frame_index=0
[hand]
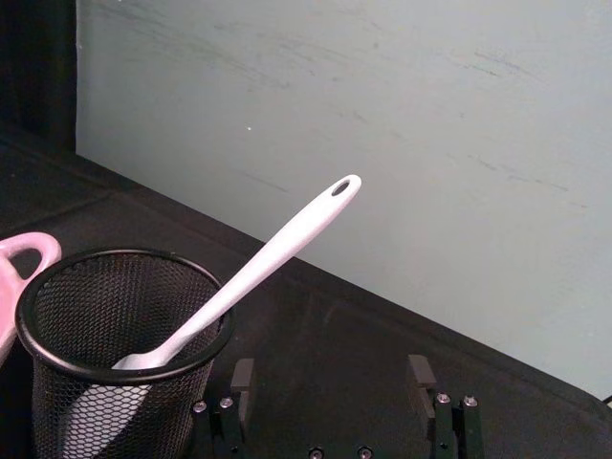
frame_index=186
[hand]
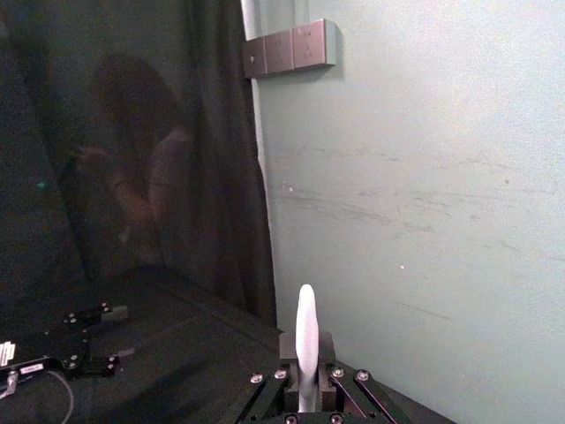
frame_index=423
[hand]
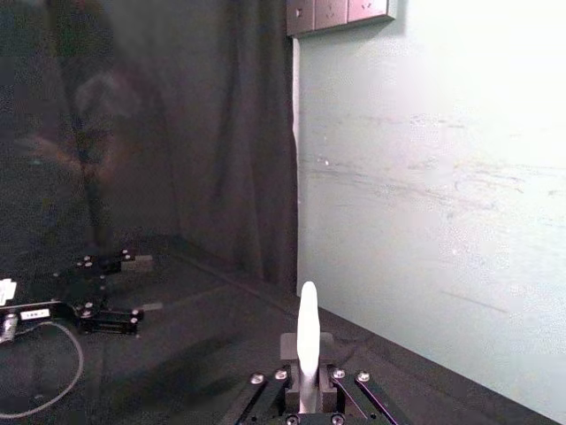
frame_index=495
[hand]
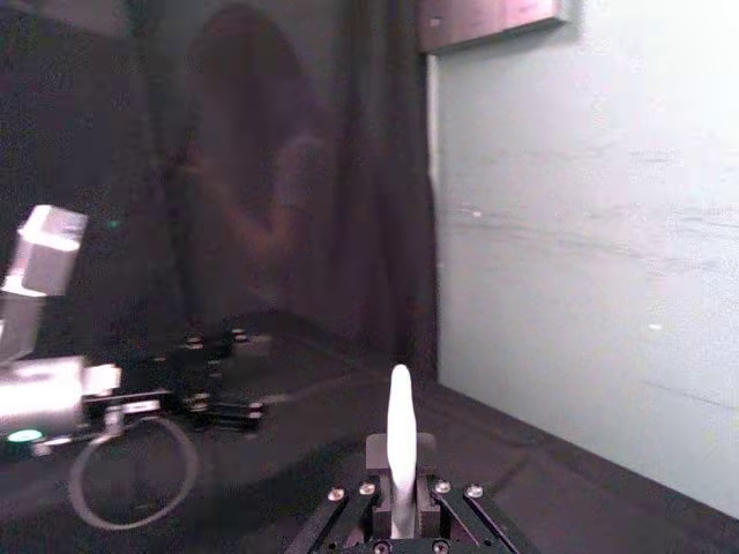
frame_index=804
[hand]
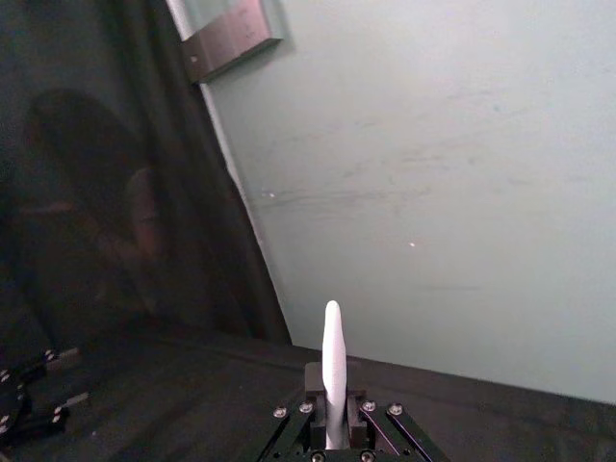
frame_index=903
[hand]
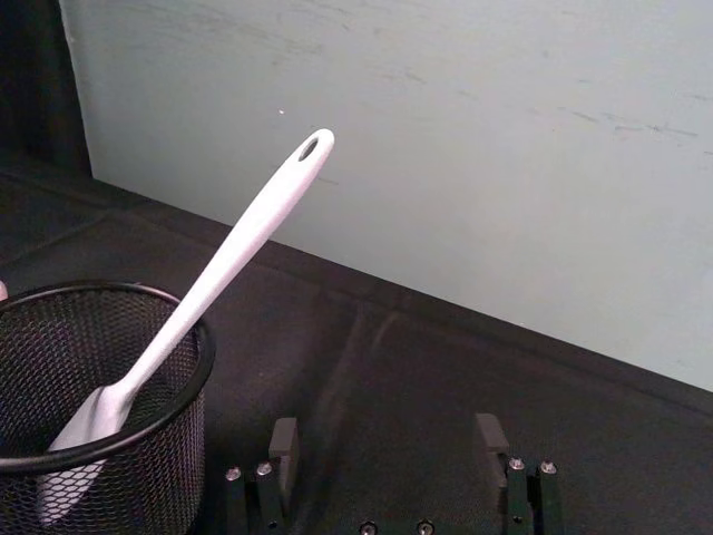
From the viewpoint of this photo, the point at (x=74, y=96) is 781mm away.
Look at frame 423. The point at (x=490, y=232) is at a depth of 631mm.
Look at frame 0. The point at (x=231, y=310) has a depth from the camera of 188mm.
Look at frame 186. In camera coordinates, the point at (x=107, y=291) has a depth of 828mm.
